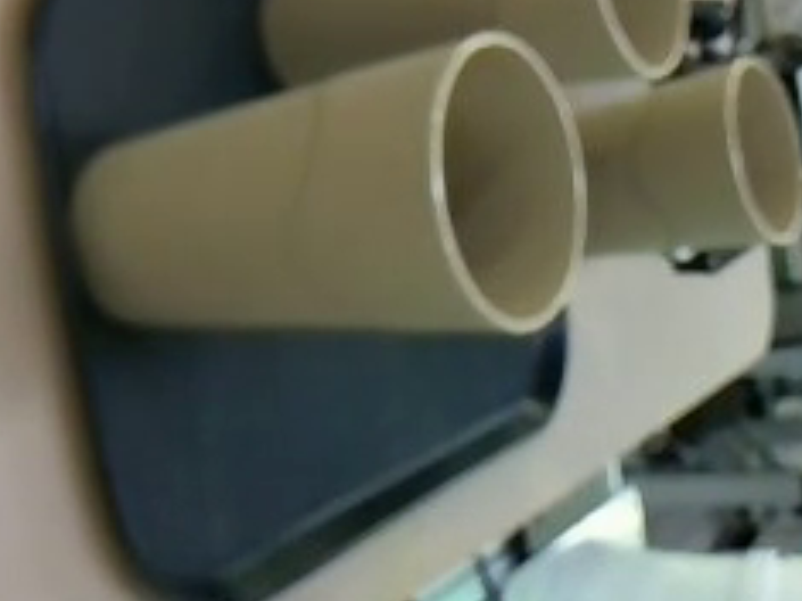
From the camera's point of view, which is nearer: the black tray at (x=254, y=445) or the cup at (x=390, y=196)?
The cup.
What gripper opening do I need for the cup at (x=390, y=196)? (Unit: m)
0.07 m.
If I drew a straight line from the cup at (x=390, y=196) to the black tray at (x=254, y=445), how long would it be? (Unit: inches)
8 in.
